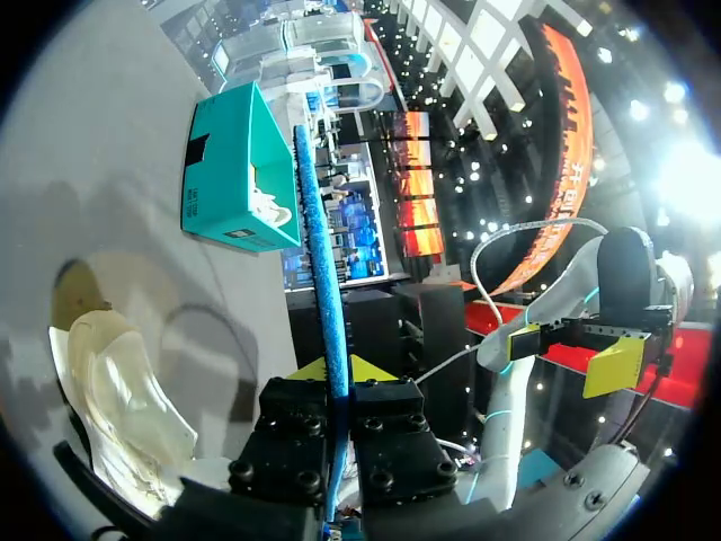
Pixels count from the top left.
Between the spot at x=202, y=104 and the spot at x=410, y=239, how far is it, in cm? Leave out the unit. 618.4
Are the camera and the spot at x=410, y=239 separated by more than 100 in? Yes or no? Yes
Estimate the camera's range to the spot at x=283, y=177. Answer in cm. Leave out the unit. 68.9
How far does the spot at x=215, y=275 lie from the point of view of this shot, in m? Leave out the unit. 0.439
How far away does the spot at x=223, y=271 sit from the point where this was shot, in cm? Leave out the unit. 47.5
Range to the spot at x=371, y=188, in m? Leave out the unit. 6.162
